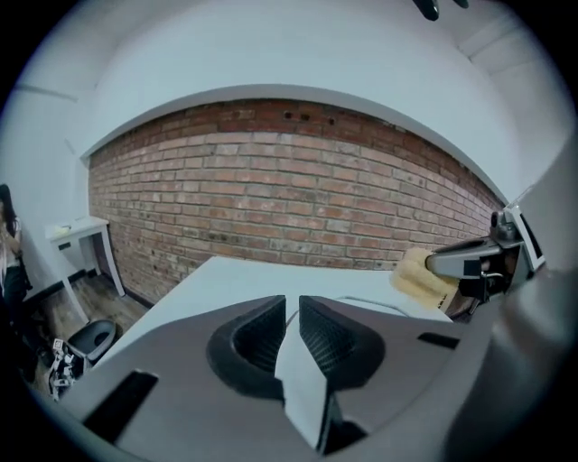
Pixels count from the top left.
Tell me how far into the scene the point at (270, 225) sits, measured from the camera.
It's 601 mm away.
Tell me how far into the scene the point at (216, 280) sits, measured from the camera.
It's 370 mm away.
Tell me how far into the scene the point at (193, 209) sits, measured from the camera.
It's 590 mm away.
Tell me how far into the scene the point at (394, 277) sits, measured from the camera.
It's 180 mm away.
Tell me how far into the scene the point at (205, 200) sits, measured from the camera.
It's 581 mm away.
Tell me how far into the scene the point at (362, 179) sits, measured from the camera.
It's 550 mm away.
